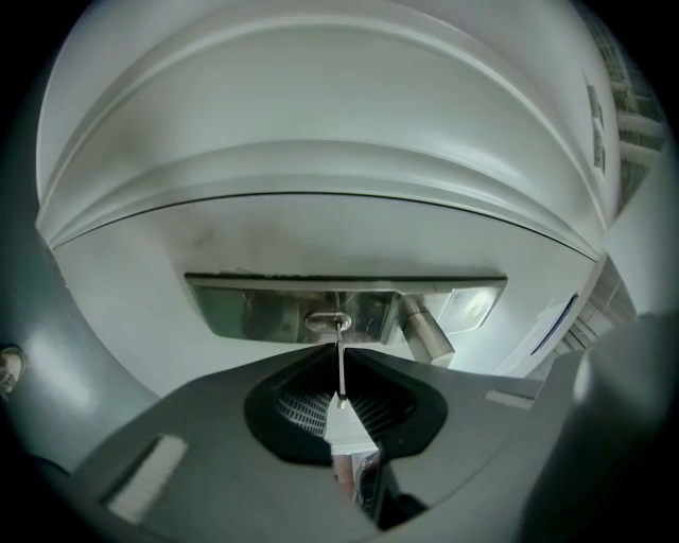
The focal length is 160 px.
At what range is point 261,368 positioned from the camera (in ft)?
0.224

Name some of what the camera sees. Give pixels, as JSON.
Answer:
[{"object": "lock", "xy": [327, 320]}]
